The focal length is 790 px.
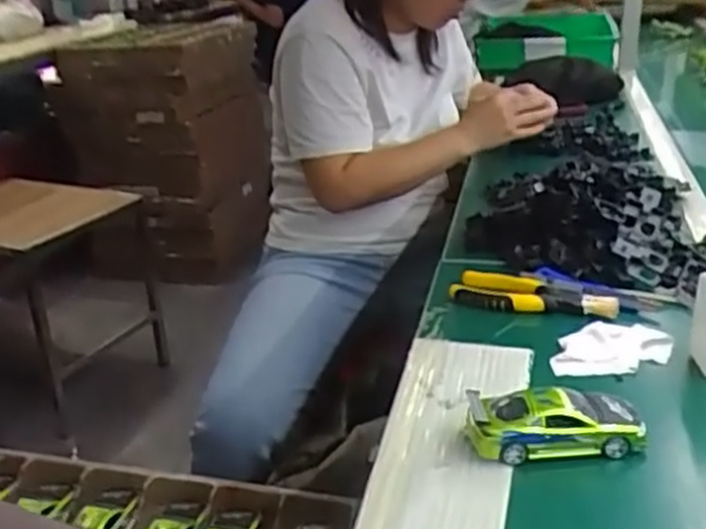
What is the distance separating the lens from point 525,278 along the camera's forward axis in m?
0.840

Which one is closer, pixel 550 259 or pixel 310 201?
pixel 550 259

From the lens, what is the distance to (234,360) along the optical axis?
1.177 metres

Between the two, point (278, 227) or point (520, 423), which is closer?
point (520, 423)

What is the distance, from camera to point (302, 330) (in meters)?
1.240

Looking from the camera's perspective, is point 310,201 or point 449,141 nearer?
point 449,141

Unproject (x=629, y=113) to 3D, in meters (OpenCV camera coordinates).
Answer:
(0.552, -0.302, 1.588)

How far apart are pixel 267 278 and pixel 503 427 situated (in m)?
0.815

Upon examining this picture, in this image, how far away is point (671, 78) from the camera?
2641 mm

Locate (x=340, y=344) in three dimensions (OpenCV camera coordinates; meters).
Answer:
(-0.021, 0.135, 1.331)

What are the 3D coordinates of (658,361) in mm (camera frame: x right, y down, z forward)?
(276, 87, 717)

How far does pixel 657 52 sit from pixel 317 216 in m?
1.688

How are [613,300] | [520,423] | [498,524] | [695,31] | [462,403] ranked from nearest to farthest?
[498,524]
[520,423]
[462,403]
[613,300]
[695,31]

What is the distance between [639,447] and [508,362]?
0.168 m

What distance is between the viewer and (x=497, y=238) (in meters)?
0.946

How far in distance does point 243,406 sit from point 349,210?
393mm

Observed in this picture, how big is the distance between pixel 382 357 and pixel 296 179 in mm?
348

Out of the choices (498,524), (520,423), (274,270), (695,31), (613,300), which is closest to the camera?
(498,524)

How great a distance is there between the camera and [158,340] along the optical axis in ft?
7.151

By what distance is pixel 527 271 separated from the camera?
86.9 centimetres

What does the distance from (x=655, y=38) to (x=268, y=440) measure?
195.5cm

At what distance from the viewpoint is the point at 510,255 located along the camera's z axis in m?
0.928

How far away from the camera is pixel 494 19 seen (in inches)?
110.49
